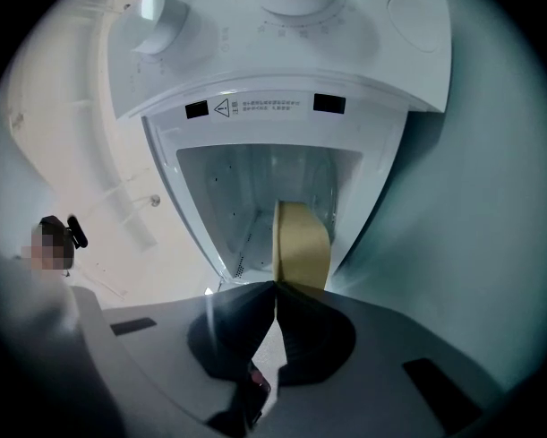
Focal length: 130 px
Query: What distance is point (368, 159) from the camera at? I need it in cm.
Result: Close to 9 centimetres.
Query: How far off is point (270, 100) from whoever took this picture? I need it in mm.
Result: The camera is 76 millimetres from point (270, 100).
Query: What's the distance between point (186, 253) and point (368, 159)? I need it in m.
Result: Roughly 2.94 metres in a straight line.
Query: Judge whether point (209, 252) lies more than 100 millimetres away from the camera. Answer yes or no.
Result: yes
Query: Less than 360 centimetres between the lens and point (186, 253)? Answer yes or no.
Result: yes
